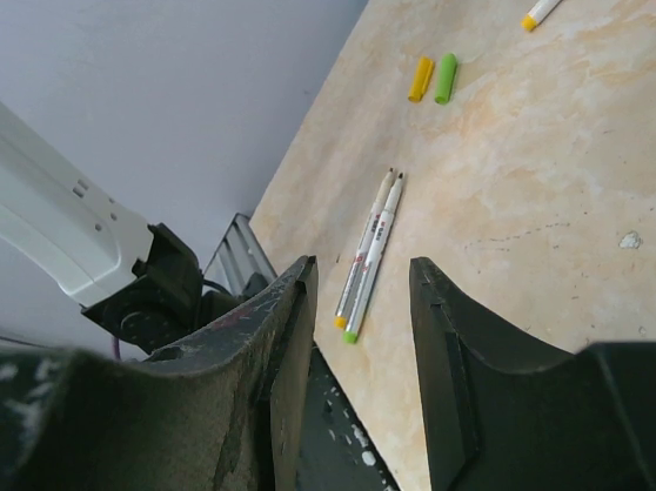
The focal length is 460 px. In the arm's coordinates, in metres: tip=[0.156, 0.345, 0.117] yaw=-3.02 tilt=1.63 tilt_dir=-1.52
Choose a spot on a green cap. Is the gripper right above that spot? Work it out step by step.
Green cap: pixel (448, 68)
Where the gripper would land: (556, 371)
Error right in the image: about -0.001 m
Error up in the image: about 0.246 m
Image right, in the arm's axes = (cos(yaw), sin(yaw)) = (cos(-3.02), sin(-3.02)) = (-0.993, -0.121)
Image up, in the arm's axes = (-sin(yaw), cos(yaw)) = (0.121, -0.993)
Move = error right * image right + error up * image up = -0.001 * (-0.993, -0.121) + 0.246 * (0.121, -0.993) = (0.031, -0.244) m
Target = tip + move = (0.156, 0.345) + (0.031, -0.244) = (0.187, 0.101) m
Length of the move = sqrt(0.031^2 + (-0.244)^2) = 0.246 m
Lined up (within 0.02 m)? 0.246 >= 0.02, so no
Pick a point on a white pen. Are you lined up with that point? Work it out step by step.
White pen: pixel (388, 215)
Where the gripper would land: (556, 371)
Error right in the image: about -0.087 m
Error up in the image: about 0.154 m
Image right, in the arm's axes = (cos(yaw), sin(yaw)) = (cos(-3.02), sin(-3.02)) = (-0.993, -0.121)
Image up, in the arm's axes = (-sin(yaw), cos(yaw)) = (0.121, -0.993)
Move = error right * image right + error up * image up = -0.087 * (-0.993, -0.121) + 0.154 * (0.121, -0.993) = (0.105, -0.142) m
Target = tip + move = (0.156, 0.345) + (0.105, -0.142) = (0.261, 0.203) m
Length of the move = sqrt(0.105^2 + (-0.142)^2) = 0.177 m
Lined up (within 0.02 m)? 0.177 >= 0.02, so no
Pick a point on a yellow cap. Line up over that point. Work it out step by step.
Yellow cap: pixel (424, 68)
Where the gripper would land: (556, 371)
Error right in the image: about -0.023 m
Error up in the image: about 0.278 m
Image right, in the arm's axes = (cos(yaw), sin(yaw)) = (cos(-3.02), sin(-3.02)) = (-0.993, -0.121)
Image up, in the arm's axes = (-sin(yaw), cos(yaw)) = (0.121, -0.993)
Move = error right * image right + error up * image up = -0.023 * (-0.993, -0.121) + 0.278 * (0.121, -0.993) = (0.056, -0.273) m
Target = tip + move = (0.156, 0.345) + (0.056, -0.273) = (0.212, 0.072) m
Length of the move = sqrt(0.056^2 + (-0.273)^2) = 0.279 m
Lined up before the move (within 0.02 m)? 0.279 >= 0.02, so no
